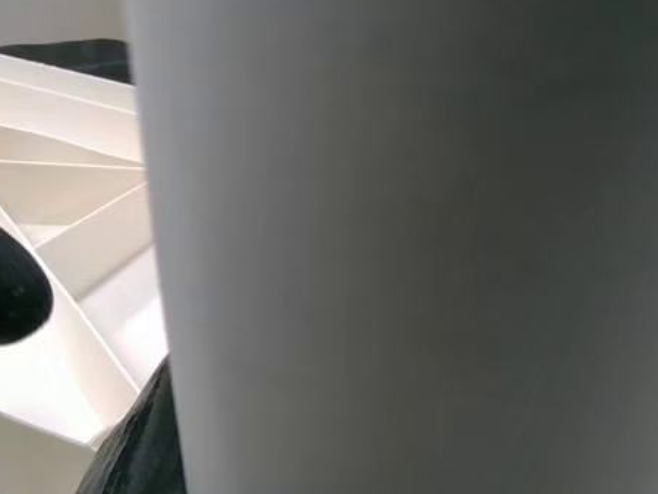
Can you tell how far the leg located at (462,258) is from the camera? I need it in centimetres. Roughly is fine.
Around 5 centimetres.

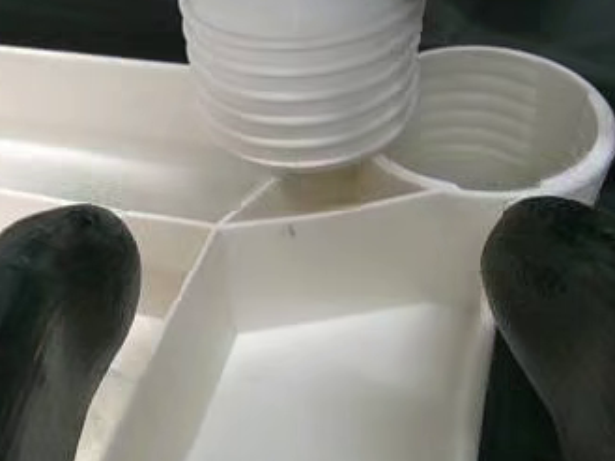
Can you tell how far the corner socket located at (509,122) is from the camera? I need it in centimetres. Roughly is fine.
Around 19 centimetres.

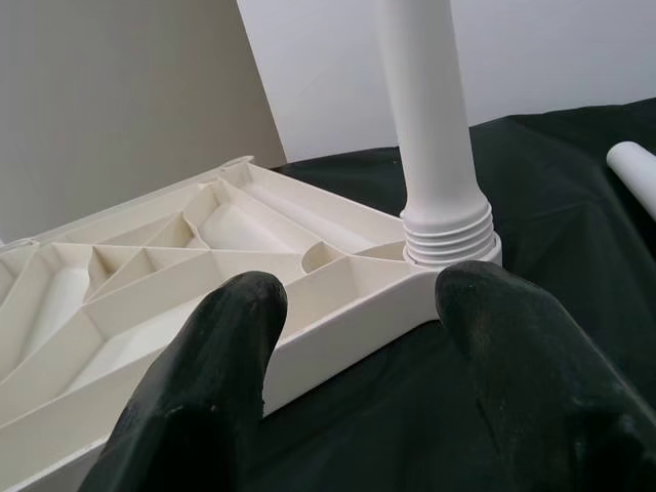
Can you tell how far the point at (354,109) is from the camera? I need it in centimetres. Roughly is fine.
Around 56 centimetres.

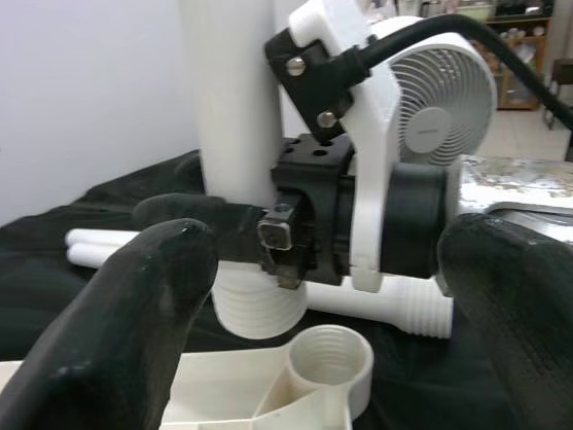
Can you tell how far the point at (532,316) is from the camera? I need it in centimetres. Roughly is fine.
Around 7 centimetres.

